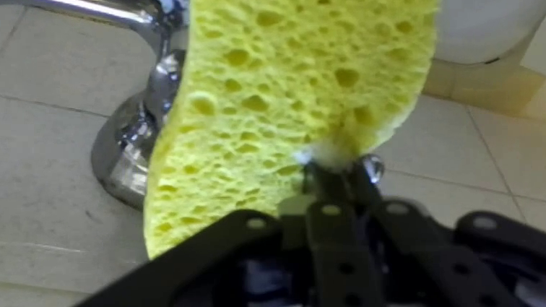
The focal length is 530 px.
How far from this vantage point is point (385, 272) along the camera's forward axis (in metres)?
0.119

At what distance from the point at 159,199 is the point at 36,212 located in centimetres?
11.3

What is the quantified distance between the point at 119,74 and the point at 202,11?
8.10 inches

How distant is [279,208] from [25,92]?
195 mm

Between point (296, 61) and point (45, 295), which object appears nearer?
point (296, 61)

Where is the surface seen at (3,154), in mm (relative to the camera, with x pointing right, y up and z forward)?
(-131, 0, 249)

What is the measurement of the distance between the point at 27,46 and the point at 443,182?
269 mm

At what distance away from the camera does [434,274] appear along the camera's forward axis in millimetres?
100

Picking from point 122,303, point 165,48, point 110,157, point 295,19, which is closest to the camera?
point 122,303

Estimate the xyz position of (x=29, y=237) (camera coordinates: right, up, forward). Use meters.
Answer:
(-0.106, -0.036, 0.224)

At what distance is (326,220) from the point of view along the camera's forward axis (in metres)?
0.124

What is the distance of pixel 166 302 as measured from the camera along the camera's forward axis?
9.4cm

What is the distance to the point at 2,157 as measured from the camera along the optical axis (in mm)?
247

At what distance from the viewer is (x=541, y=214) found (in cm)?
34.8

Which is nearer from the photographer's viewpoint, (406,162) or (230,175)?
(230,175)

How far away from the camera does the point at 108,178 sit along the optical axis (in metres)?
0.253

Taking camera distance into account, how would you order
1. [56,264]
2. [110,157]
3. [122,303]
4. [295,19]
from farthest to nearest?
1. [110,157]
2. [56,264]
3. [295,19]
4. [122,303]

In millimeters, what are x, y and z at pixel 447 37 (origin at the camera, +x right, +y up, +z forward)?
(131, 88, 408)

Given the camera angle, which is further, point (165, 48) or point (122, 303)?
point (165, 48)

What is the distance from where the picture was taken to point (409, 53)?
5.54 inches

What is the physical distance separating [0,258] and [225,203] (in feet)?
0.389

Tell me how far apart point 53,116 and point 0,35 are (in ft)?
0.250

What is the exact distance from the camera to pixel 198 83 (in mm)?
135
